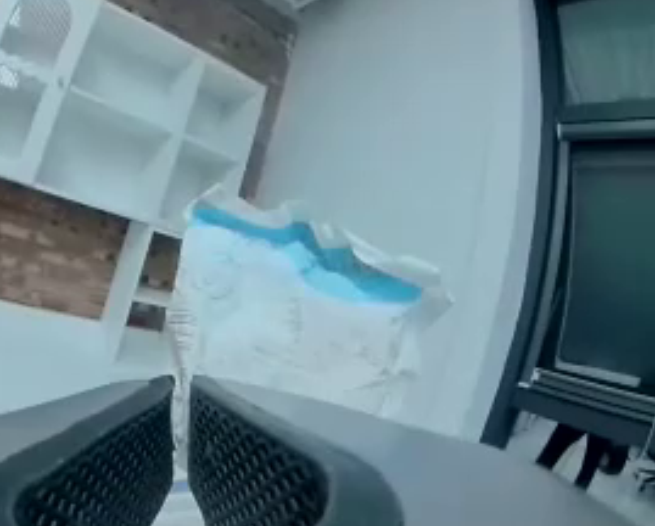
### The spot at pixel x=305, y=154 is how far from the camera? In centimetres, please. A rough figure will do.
It's 157 centimetres away.

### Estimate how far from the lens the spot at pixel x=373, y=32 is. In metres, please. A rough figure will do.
1.42 metres, roughly.

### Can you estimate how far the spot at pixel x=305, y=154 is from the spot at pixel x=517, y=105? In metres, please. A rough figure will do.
roughly 0.84 metres

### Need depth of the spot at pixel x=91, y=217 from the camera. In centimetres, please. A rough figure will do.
Depth: 119 centimetres.

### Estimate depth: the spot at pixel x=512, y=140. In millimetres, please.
Looks like 1027 millimetres.

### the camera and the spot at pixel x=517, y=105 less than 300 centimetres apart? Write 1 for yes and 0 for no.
1

